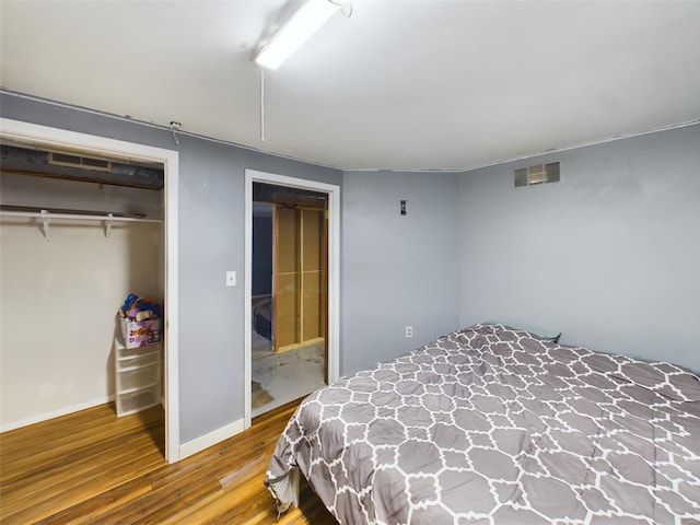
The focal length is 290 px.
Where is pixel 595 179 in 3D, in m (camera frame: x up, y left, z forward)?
(0.65, -1.93, 2.26)

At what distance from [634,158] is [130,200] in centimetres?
431

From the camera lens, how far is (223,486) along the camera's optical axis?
1.84 metres

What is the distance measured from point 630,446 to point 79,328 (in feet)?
13.1

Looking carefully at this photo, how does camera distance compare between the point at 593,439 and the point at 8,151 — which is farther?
the point at 8,151

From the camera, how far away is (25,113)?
154 cm

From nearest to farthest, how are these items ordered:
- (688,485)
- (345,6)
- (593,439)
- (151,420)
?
(345,6), (688,485), (593,439), (151,420)

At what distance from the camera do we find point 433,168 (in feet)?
9.92

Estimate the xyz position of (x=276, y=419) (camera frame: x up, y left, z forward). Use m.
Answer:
(-1.41, 0.66, 2.58)

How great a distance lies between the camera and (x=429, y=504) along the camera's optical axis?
1.06m

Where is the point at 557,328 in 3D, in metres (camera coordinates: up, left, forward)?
(-0.57, -1.78, 2.47)

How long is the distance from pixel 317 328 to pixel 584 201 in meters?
3.30

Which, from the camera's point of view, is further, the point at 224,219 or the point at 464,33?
the point at 224,219

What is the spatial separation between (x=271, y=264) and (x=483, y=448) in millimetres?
2907

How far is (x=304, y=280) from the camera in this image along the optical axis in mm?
3943

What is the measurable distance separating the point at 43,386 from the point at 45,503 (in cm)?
119

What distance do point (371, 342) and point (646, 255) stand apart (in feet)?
7.71

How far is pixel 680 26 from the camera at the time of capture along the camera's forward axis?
1.07 m

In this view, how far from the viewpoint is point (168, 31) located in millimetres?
1088

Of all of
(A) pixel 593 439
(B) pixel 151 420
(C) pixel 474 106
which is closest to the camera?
(A) pixel 593 439

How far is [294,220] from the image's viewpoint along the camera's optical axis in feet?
12.3

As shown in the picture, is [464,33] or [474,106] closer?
[464,33]

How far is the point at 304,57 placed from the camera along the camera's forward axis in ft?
4.03
